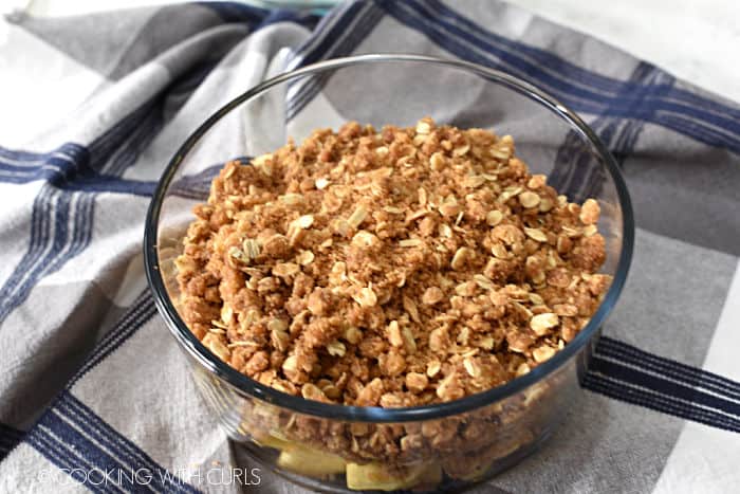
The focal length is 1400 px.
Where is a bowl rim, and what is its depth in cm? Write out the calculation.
Location: (381, 413)
Edge pixels: (156, 294), (630, 222)
Size in the image = √((630 − 156)² + (294 − 222)²) = 479 px
Real size ≈ 18.3 cm
Distance from the camera = focal length × real size ÷ size in the image = 1400 × 18.3 ÷ 479 = 53.5 cm
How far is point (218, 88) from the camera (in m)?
0.74
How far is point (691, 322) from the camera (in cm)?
63.5
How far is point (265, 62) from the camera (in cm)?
73.9
